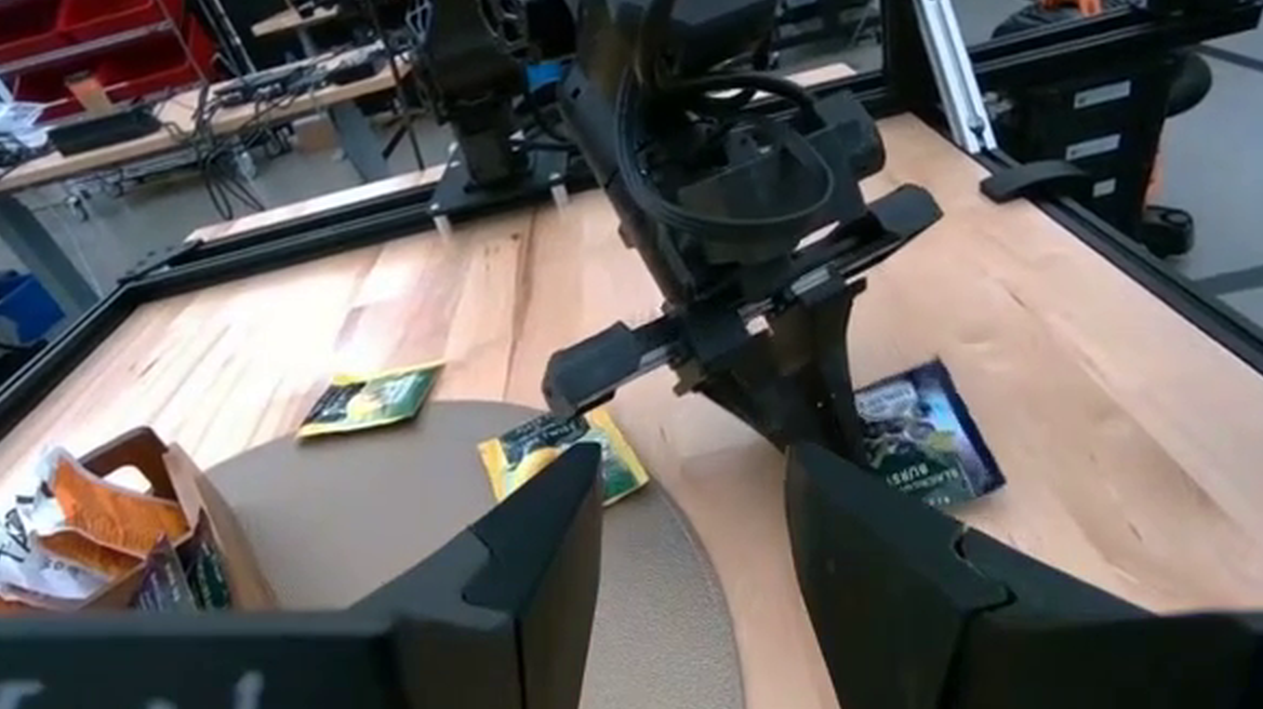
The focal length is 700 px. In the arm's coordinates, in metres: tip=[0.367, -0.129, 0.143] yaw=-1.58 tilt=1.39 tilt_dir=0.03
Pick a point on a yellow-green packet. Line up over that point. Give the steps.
Yellow-green packet: pixel (520, 455)
Where the gripper would land: below the picture
Error right in the picture ~ -0.092 m
Error up in the picture ~ 0.183 m
Picture right, in the arm's axes = (cos(yaw), sin(yaw)) = (cos(-1.58), sin(-1.58)) = (-0.009, -1.000)
Picture up, in the arm's axes = (-sin(yaw), cos(yaw)) = (1.000, -0.009)
Move = error right * picture right + error up * picture up = -0.092 * (-0.009, -1.000) + 0.183 * (1.000, -0.009) = (0.184, 0.090) m
Target = tip + move = (0.367, -0.129) + (0.184, 0.090) = (0.551, -0.039) m
Length of the move = sqrt(0.184**2 + 0.090**2) = 0.205 m
Lined up already (within 0.02 m)? 0.205 >= 0.02, so no
